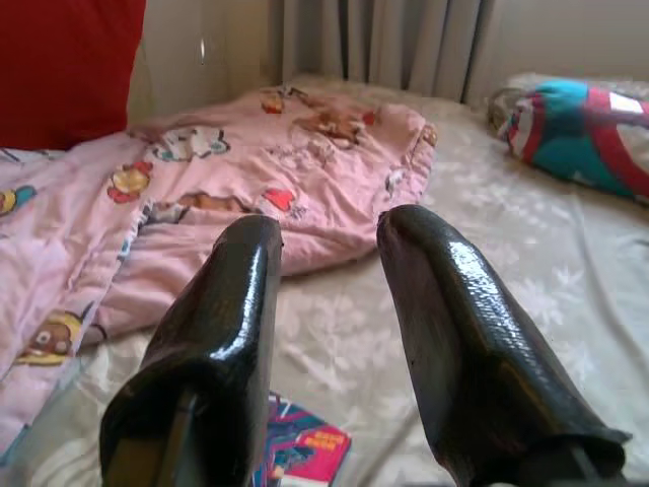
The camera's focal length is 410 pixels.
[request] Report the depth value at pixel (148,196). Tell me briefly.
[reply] Around 0.719 metres.
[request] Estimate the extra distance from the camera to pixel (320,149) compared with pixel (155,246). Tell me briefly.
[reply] 0.360 metres more distance.
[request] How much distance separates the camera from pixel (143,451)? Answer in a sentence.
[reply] It's about 0.061 metres away.
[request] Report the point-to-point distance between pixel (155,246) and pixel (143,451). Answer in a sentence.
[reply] The distance is about 0.553 metres.
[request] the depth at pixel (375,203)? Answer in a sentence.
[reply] I'd say 0.765 metres.
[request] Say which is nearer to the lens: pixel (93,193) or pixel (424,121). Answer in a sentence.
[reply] Pixel (93,193) is closer to the camera.
